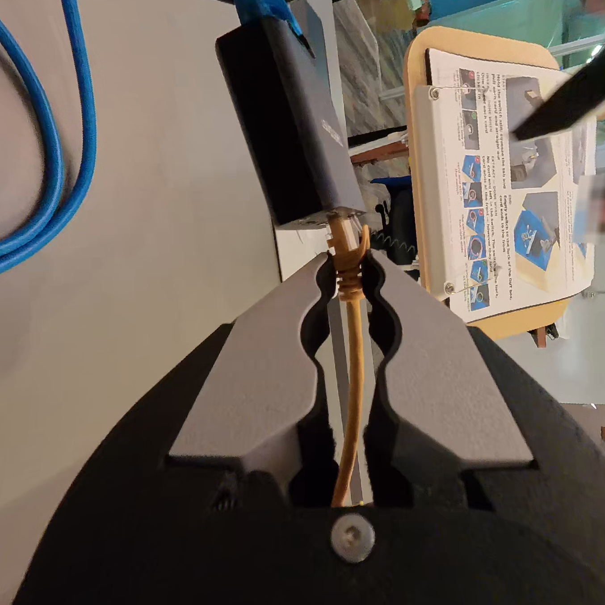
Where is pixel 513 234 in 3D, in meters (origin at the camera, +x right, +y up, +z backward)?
(0.254, 0.082, -0.395)

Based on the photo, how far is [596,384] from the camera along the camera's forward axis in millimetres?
3858

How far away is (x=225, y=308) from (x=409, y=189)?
6.313 feet

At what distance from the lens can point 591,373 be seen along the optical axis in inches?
151.98

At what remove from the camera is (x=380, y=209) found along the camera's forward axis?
1930 mm

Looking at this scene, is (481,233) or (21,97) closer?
(21,97)

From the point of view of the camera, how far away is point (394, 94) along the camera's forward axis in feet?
12.268

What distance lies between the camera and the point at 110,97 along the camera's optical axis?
23.7 cm

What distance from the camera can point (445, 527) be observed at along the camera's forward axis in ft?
0.163

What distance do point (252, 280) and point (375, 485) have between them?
352 mm

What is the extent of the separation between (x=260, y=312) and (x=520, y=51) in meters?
0.479

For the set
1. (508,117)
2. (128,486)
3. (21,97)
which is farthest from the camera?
(508,117)

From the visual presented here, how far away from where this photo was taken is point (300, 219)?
0.099 meters

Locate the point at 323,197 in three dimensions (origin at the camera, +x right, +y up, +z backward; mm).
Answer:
(6, 28, -94)

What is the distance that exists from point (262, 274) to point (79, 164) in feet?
0.601

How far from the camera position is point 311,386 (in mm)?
78

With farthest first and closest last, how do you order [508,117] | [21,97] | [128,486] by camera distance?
1. [508,117]
2. [21,97]
3. [128,486]

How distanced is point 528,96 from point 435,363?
1.512 feet

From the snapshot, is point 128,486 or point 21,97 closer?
point 128,486

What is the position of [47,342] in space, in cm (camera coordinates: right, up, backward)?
(-12.5, -1.9, -20.1)

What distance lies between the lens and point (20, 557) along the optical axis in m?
0.188

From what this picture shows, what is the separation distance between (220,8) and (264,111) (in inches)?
13.05
